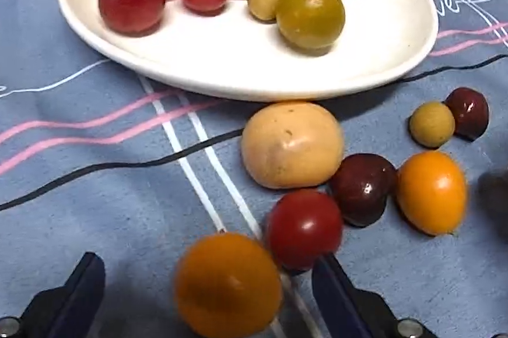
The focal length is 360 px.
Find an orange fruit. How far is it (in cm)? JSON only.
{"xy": [228, 286], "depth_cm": 10.9}
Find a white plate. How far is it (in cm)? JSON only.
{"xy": [382, 56], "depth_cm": 19.2}
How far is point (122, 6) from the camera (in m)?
0.177
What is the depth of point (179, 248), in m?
0.143
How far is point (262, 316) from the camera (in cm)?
11.1
